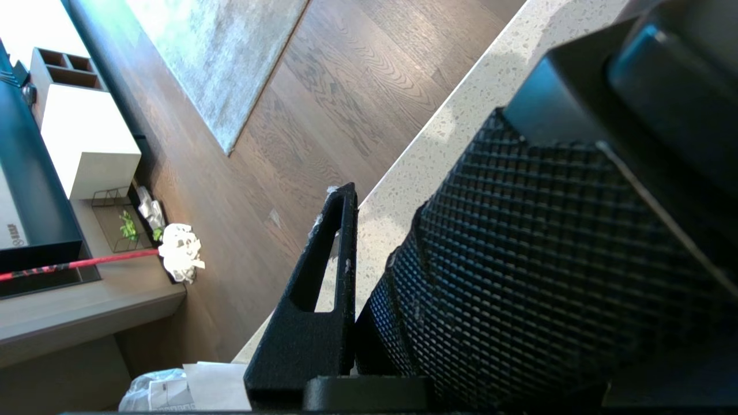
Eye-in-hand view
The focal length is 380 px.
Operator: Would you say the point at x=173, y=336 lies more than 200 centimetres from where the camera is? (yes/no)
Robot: yes
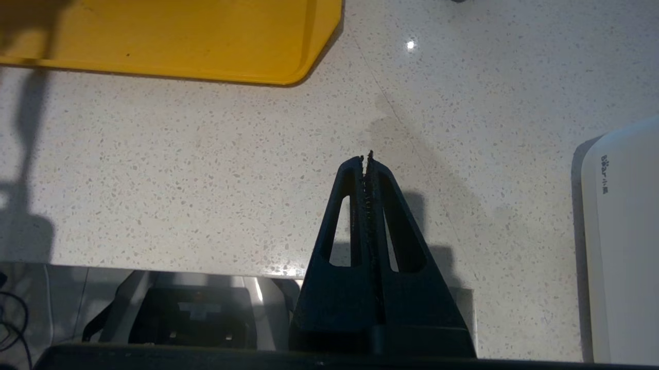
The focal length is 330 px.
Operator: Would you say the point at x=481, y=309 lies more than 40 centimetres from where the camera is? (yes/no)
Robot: no
